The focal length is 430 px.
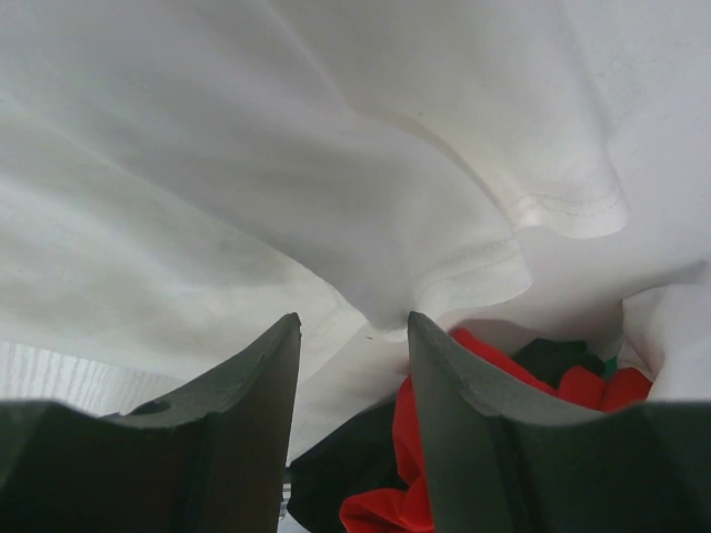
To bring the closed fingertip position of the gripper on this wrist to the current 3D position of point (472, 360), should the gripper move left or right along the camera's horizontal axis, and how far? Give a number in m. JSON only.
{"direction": "right", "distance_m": 0.028}

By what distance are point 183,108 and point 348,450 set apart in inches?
10.63

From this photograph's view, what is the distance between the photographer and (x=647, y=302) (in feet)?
0.831

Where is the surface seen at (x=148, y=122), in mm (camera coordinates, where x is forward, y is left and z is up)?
(113, 55, 39)

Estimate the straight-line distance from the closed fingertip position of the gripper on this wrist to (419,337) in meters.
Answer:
0.031

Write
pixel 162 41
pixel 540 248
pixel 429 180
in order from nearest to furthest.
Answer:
pixel 162 41, pixel 429 180, pixel 540 248

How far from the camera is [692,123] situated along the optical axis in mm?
165

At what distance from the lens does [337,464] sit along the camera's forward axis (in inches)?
12.84

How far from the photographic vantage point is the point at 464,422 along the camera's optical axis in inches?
2.92

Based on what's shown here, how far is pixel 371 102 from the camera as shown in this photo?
0.430 feet

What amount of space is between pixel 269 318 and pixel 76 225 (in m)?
0.083

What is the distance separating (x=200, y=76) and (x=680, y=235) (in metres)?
0.240

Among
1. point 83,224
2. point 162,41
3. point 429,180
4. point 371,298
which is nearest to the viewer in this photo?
point 162,41

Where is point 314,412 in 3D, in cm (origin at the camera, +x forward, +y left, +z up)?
(28.6, 2.8, -9.2)

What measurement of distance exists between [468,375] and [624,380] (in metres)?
0.220

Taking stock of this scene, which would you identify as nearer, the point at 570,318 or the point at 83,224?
the point at 83,224

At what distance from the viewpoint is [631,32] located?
0.130m

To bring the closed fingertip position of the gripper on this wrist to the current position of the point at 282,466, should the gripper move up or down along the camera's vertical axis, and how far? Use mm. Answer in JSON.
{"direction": "down", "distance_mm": 35}

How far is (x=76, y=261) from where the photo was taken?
0.144 m

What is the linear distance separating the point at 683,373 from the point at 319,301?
0.626ft

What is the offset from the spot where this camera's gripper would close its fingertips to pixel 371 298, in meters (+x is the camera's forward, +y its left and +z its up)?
(0.031, -0.008, 0.007)

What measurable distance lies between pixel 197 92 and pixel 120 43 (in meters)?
0.019

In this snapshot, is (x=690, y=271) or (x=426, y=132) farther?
(x=690, y=271)

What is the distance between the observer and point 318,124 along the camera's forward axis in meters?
0.128

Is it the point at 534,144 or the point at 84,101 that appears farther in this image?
the point at 534,144

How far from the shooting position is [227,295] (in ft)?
0.568

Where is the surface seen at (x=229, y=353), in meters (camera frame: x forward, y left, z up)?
(0.201, 0.059, -0.038)
